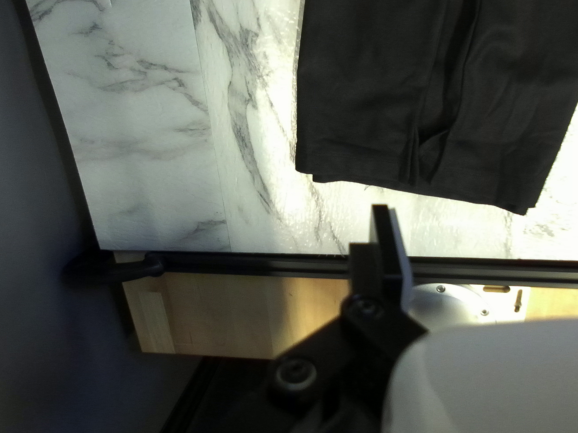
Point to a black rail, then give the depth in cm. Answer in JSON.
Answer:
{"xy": [265, 263], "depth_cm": 49.7}

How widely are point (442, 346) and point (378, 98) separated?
0.348 metres

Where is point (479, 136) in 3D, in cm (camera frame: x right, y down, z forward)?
(16.9, -7.1, 39.0)

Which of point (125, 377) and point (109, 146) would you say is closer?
point (109, 146)

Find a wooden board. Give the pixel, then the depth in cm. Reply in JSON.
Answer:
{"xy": [215, 309], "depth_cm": 56.4}

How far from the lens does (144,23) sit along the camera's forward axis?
1.399ft

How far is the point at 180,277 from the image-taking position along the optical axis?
55.0cm

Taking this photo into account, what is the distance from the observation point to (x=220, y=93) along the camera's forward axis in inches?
17.26

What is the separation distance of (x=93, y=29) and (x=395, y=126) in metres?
0.291

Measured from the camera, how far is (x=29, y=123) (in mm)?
486

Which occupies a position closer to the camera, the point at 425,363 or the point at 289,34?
the point at 425,363

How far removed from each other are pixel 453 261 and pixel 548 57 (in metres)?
0.215

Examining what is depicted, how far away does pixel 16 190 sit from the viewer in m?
0.473

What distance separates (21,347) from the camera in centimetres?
48.3

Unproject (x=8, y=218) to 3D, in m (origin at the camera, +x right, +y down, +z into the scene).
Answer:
(-0.269, 0.003, 0.465)

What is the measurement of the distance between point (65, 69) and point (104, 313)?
0.304 metres

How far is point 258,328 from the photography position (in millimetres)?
562

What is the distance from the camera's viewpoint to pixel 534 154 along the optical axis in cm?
38.2
